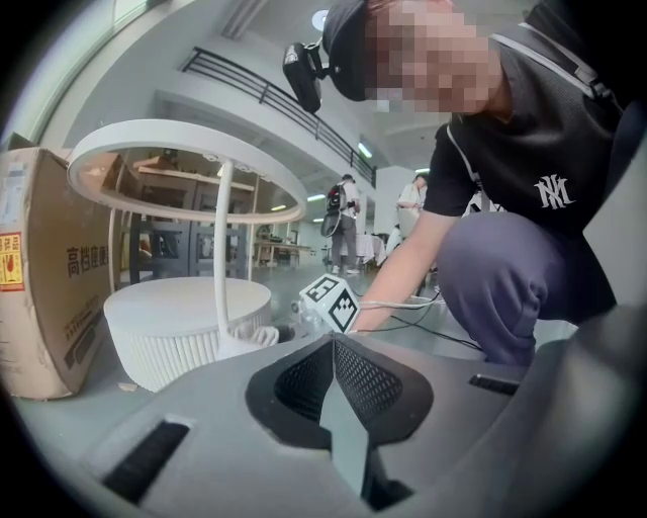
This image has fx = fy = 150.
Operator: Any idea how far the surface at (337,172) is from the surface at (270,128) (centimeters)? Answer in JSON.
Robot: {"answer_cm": 183.0}
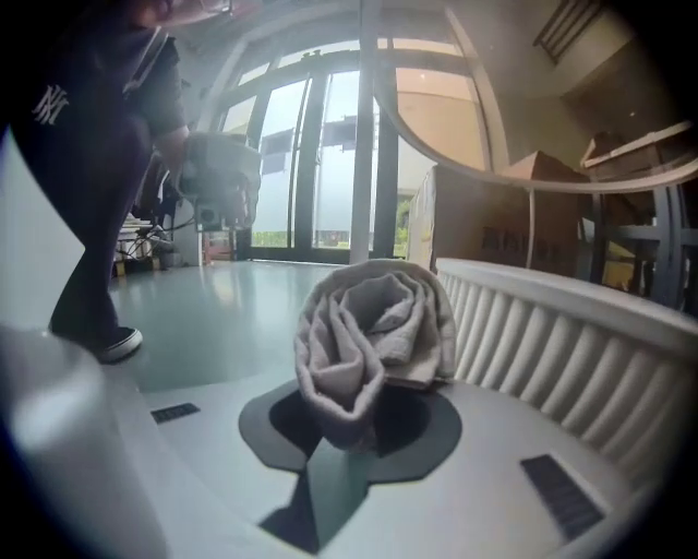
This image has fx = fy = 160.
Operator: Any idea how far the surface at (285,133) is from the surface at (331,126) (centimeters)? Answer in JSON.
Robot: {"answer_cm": 54.8}
